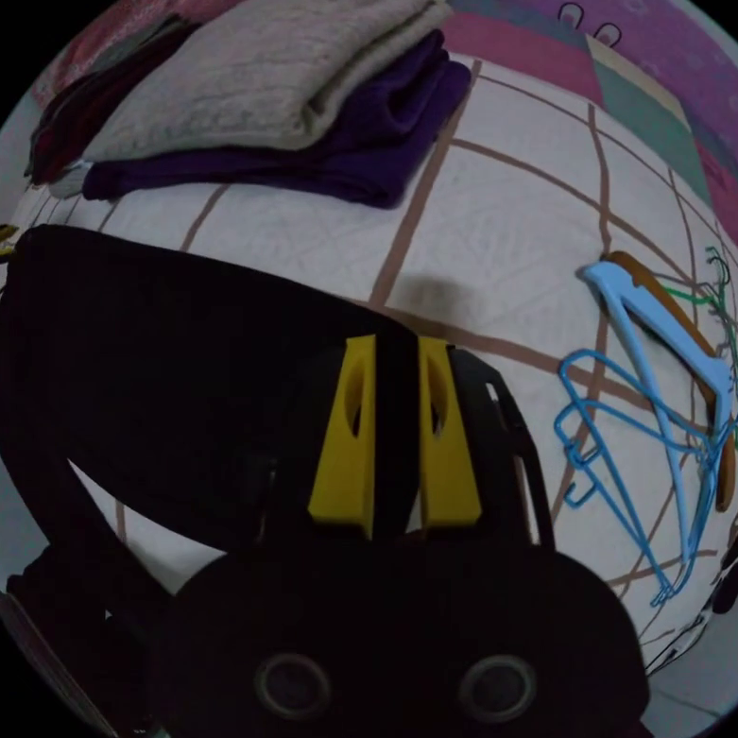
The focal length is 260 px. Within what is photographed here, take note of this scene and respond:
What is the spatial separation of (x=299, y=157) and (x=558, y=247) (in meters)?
0.21

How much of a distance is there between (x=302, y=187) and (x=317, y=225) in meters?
0.04

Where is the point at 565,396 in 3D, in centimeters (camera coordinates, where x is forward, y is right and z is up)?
(15.8, 14.2, -1.9)

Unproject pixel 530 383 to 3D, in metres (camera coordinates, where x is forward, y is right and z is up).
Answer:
(0.161, 0.111, -0.009)

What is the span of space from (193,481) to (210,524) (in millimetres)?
40

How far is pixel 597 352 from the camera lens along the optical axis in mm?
155

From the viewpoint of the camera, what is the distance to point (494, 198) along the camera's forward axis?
0.586 ft

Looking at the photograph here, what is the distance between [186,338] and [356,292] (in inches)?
5.77

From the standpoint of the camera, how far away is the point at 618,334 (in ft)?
0.52

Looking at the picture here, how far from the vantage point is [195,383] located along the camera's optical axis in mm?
191

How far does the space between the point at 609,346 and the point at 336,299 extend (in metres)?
0.22

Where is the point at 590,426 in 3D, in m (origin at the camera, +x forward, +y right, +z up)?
(0.149, 0.162, -0.042)

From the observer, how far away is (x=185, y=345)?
193 millimetres

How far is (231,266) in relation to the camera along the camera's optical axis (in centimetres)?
19.8

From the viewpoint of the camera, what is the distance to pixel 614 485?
14.8 centimetres

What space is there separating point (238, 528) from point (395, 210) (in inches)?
11.12

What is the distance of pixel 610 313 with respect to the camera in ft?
0.53

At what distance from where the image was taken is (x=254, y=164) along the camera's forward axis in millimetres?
160
